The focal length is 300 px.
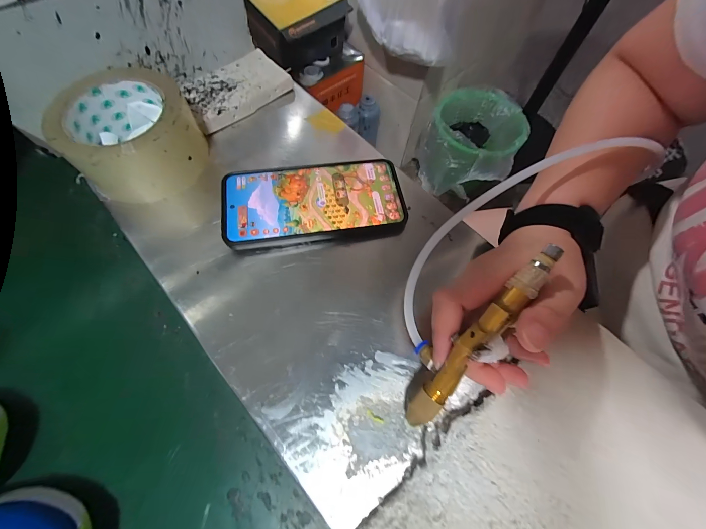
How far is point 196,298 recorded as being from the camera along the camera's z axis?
24.1 cm

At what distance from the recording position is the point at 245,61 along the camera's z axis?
341 mm

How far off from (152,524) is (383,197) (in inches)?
11.75

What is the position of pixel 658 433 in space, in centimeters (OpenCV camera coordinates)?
(21.0, 11.6, 20.5)

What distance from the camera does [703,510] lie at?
0.189 m

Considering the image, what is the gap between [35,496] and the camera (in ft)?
0.638

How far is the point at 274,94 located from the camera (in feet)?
1.096

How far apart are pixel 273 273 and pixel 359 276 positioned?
0.075m

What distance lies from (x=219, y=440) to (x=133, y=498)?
2.51 inches

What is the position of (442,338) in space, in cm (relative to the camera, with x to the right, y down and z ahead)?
(5.4, 4.5, 18.1)

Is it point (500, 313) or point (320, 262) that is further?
point (320, 262)

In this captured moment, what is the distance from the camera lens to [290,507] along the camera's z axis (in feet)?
0.688

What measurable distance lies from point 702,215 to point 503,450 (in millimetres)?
183

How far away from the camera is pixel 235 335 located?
0.755 ft

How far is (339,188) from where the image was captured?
27.9 centimetres

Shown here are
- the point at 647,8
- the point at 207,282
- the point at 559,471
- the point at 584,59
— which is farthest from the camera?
the point at 584,59

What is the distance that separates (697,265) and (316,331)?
0.245 metres

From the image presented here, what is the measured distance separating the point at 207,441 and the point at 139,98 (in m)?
0.308

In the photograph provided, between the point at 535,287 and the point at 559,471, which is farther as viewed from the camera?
the point at 559,471

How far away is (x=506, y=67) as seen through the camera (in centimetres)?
118.1

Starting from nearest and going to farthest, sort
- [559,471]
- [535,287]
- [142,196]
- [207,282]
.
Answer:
1. [535,287]
2. [559,471]
3. [207,282]
4. [142,196]

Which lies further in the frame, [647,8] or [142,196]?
[647,8]

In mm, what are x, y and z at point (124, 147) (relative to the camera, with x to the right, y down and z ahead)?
(-179, -92, 233)
